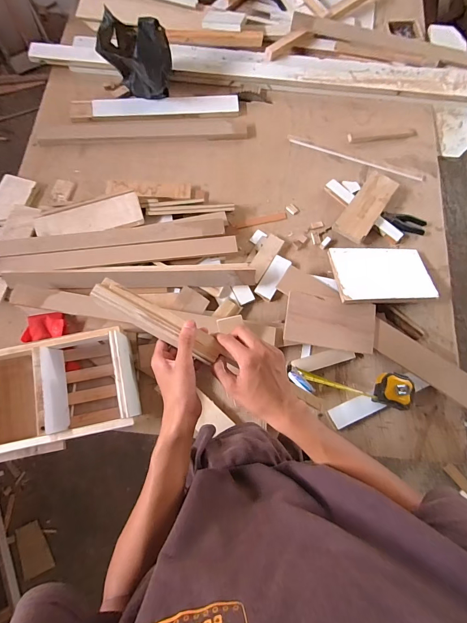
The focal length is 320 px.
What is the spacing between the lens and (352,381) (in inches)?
30.85

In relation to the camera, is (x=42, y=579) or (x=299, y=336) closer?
(x=299, y=336)

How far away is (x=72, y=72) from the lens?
1062mm

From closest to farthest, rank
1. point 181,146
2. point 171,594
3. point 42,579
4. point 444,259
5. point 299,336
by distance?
point 171,594
point 299,336
point 444,259
point 181,146
point 42,579

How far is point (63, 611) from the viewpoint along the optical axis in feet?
0.884

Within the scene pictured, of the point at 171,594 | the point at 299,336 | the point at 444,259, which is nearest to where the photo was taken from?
the point at 171,594

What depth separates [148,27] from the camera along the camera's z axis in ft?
2.812

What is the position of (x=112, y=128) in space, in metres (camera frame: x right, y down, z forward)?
(-0.360, -0.540, 0.988)

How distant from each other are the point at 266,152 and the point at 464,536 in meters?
0.986

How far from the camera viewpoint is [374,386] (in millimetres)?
760

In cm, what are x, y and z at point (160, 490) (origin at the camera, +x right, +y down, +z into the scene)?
(-9.2, 22.7, 38.6)

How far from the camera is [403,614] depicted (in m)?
0.212

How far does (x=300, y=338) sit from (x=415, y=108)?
2.727ft

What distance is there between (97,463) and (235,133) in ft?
4.449

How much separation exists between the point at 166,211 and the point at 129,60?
44.0 cm

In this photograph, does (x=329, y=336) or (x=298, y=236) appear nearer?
(x=329, y=336)

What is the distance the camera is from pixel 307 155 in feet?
3.255

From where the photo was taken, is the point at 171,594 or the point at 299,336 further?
the point at 299,336

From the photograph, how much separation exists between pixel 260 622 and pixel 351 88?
4.099 ft

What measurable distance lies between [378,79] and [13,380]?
1.309m

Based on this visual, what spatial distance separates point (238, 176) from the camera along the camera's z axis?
0.966m

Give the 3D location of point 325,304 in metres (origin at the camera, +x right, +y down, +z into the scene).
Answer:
(0.224, -0.012, 0.789)

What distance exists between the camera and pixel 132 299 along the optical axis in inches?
17.11
